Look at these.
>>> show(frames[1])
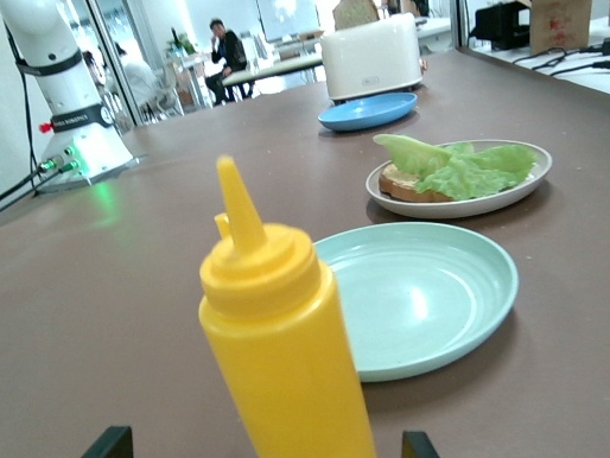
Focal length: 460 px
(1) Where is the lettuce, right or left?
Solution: right
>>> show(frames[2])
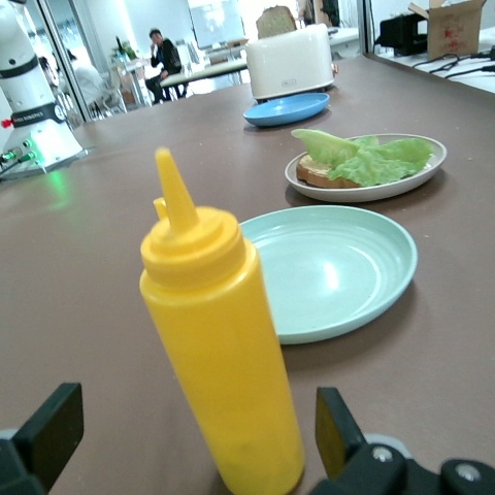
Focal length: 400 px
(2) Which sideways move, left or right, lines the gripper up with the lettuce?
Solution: right
